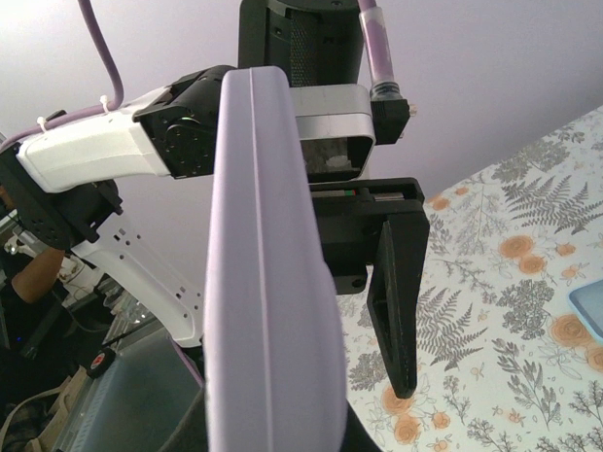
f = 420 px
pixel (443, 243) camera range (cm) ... 65.1
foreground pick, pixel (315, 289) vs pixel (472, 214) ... pixel (315, 289)
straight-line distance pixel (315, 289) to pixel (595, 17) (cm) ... 82.1
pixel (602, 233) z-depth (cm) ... 51.2
